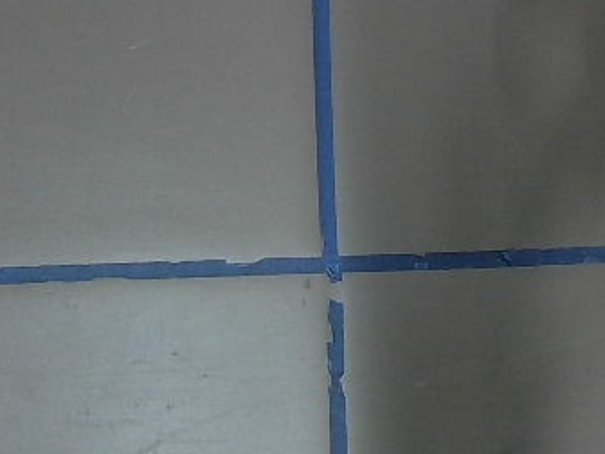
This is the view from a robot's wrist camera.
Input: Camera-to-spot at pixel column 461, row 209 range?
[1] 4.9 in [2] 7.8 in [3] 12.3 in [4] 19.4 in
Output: 4
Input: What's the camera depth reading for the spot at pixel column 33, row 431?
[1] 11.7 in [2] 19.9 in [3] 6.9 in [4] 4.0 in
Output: 2
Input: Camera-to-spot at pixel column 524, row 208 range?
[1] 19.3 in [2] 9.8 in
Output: 1
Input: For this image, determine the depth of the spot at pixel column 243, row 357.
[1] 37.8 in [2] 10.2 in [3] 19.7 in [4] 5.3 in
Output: 3
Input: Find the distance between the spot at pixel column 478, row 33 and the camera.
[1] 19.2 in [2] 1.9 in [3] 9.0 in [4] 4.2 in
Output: 1
